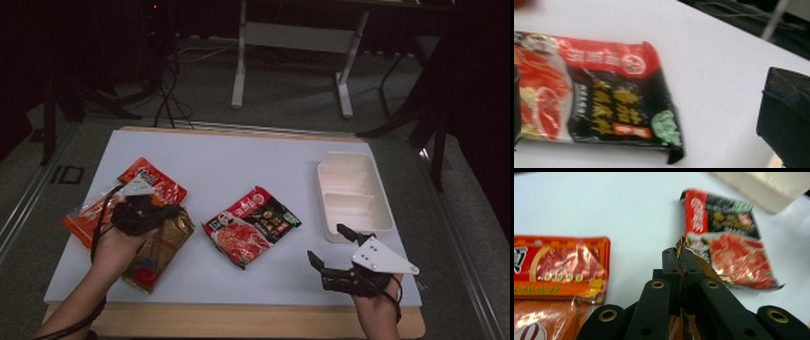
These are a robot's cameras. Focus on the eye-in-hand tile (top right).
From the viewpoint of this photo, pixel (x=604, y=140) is 9.9 inches away.
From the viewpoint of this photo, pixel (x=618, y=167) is 10.4 inches away.
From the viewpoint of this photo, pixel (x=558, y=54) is 12.5 inches away.
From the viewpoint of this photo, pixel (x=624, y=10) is 19.1 inches away.
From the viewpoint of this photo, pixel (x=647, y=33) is 17.6 inches away.
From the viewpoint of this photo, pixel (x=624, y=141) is 10.2 inches away.
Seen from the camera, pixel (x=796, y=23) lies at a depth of 83.4 inches.
